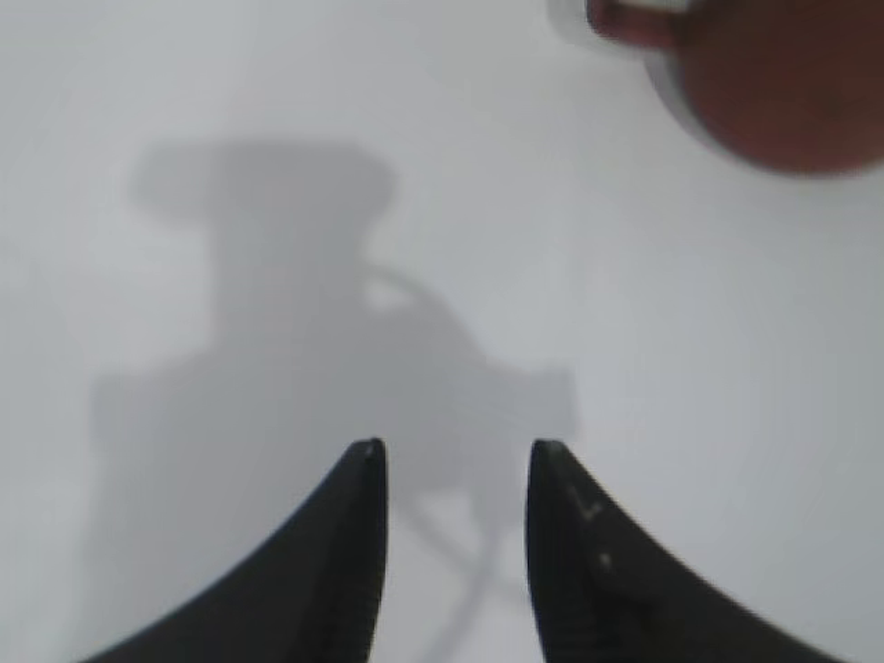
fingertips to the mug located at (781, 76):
0.16 m
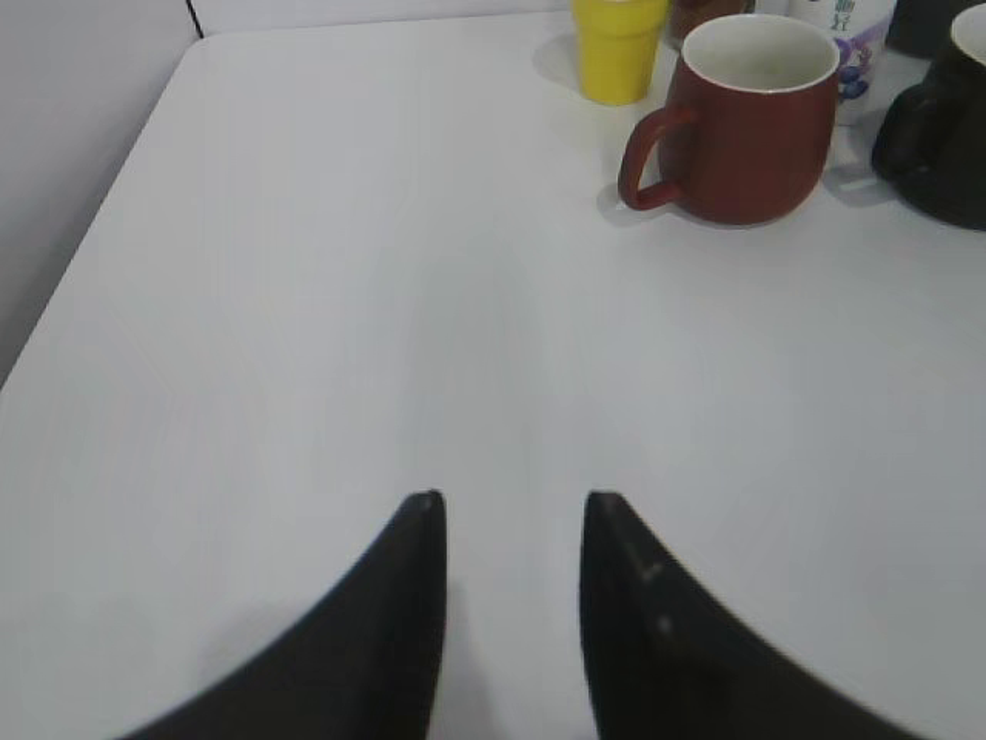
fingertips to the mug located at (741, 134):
0.32 m
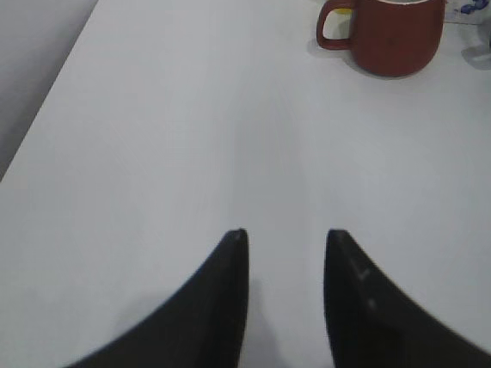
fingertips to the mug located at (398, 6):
0.31 m
